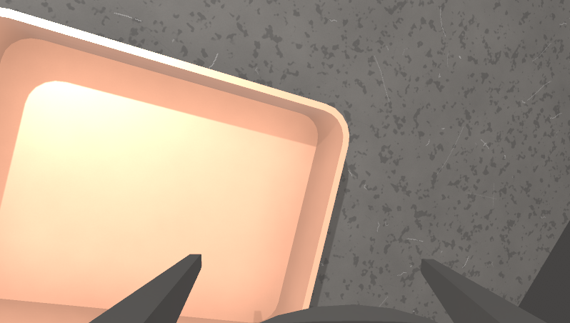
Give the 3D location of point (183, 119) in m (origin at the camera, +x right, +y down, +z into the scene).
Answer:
(-0.073, -0.030, 0.259)

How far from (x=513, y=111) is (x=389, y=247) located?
0.179m

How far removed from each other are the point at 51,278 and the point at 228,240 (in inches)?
4.68

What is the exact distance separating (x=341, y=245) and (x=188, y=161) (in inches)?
5.65

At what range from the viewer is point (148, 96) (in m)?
0.252

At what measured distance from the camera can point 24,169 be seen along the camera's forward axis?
0.772 feet

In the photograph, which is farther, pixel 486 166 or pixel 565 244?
pixel 565 244

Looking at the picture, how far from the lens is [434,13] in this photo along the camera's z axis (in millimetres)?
312

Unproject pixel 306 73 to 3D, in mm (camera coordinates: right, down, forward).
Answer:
(17, -69, 285)

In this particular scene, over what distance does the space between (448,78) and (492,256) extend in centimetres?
17.9

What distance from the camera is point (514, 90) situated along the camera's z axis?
342 mm

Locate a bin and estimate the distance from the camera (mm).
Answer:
(146, 181), 256 mm

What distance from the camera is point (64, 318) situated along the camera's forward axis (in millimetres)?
233

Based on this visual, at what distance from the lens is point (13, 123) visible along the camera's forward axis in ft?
0.760

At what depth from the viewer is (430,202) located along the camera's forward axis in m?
0.326

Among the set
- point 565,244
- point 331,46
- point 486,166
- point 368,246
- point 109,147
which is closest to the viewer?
point 109,147

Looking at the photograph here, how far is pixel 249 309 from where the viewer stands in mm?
284

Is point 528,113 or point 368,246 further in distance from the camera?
point 528,113
